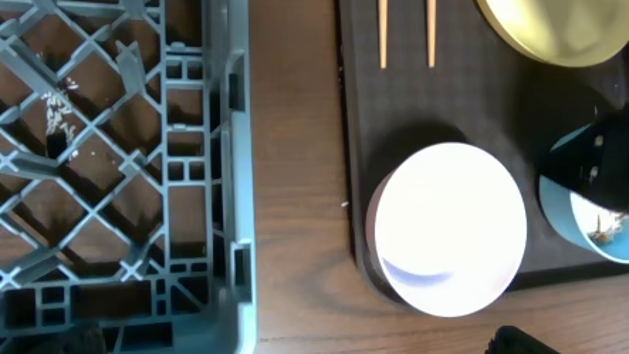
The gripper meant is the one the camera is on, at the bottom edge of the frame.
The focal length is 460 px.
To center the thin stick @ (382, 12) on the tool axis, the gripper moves 6.5 centimeters to the right and 3.5 centimeters up.
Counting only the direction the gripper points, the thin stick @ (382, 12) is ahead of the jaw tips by 30.7 centimeters.
